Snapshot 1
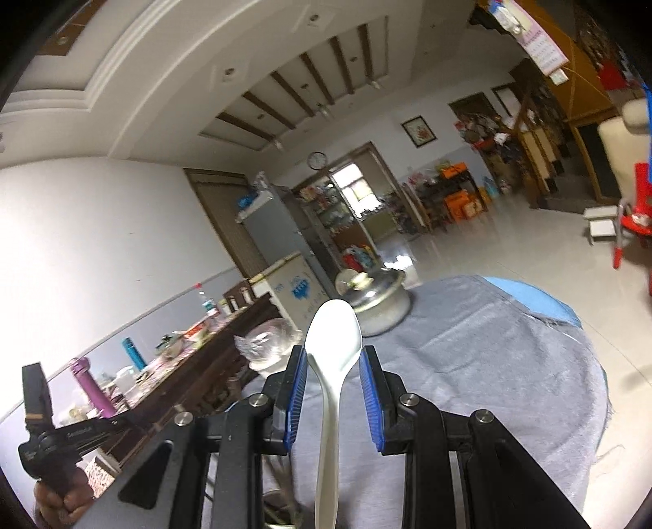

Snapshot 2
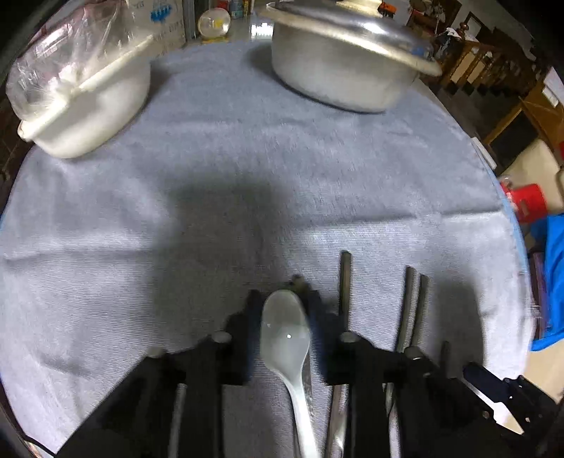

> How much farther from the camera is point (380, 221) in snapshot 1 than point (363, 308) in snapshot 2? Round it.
16ft
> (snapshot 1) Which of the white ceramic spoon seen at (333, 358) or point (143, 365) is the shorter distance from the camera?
the white ceramic spoon seen at (333, 358)
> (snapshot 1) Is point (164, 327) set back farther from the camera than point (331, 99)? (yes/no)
no
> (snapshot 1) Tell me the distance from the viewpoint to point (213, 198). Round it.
around 9ft
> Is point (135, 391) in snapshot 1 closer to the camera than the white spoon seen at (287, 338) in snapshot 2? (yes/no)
no
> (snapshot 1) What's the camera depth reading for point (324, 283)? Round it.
around 10ft
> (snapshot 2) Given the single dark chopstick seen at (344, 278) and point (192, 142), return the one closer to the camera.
the single dark chopstick seen at (344, 278)
